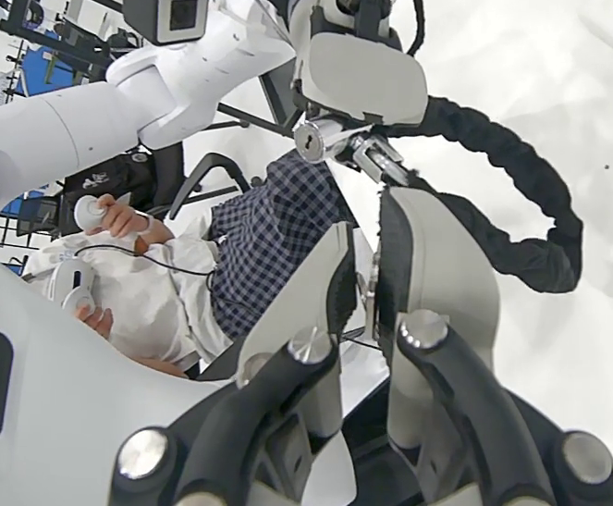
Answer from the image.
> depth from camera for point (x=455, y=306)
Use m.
0.094 m
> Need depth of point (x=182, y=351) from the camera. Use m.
1.031 m
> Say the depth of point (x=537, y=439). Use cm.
7.1 cm
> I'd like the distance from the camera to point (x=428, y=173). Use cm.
57.5 cm
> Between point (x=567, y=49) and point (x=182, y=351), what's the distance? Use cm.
92.8 cm
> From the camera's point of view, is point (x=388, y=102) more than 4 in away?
yes
